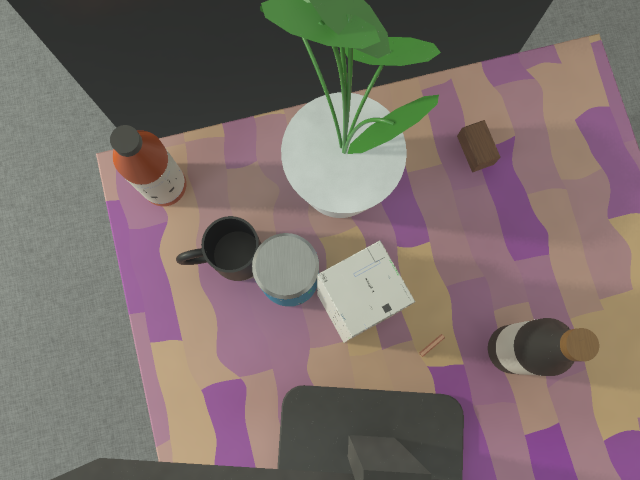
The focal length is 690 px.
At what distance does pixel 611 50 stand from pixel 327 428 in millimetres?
1452

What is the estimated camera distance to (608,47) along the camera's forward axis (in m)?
1.823

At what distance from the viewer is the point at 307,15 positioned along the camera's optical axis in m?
0.531

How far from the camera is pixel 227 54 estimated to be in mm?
961

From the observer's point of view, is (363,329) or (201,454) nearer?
(363,329)

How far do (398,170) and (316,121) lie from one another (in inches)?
4.21

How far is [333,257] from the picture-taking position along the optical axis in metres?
0.869

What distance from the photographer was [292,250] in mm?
759

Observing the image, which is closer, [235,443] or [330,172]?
[330,172]

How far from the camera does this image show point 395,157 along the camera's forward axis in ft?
2.501

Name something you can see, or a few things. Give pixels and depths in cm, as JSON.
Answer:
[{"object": "mug", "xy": [226, 248], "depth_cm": 86.7}, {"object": "block", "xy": [478, 146], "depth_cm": 85.8}]

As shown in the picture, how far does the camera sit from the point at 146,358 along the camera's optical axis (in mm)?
847

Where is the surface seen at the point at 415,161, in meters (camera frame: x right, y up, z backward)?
(0.124, 0.102, -0.892)

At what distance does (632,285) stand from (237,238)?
0.501 meters

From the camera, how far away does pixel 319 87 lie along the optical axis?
116.0cm

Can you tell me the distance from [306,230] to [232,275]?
0.122m

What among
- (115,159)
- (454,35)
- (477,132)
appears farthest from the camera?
(454,35)

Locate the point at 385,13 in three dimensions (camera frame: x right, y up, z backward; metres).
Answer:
(0.091, 0.316, -0.960)
